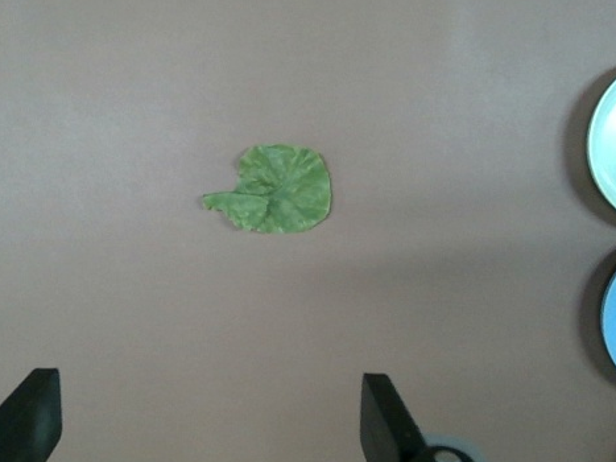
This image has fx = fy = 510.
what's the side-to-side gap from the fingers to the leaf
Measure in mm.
right by 54mm
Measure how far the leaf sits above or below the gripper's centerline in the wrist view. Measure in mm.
up by 38mm
